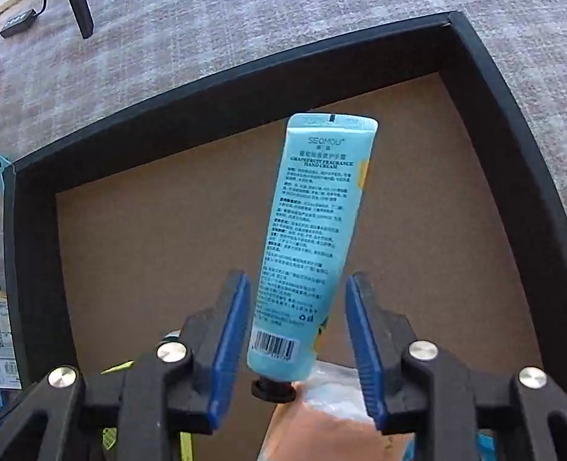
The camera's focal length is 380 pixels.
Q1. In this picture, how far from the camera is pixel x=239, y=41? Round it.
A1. 25 centimeters

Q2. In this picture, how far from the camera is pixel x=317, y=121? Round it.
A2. 11 centimeters

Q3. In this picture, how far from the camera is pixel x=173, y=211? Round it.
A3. 22 centimeters

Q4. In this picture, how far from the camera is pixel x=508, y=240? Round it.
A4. 19 centimeters

